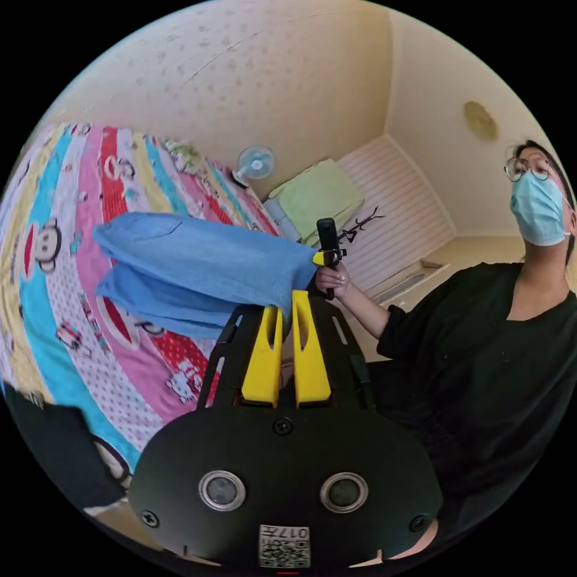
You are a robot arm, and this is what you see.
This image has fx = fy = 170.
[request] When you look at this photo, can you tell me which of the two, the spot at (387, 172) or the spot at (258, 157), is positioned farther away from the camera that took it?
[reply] spot at (387, 172)
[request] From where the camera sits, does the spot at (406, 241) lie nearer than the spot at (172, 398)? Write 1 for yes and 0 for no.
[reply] 0
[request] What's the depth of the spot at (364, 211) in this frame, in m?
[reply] 2.30
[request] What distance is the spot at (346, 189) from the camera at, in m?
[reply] 2.11
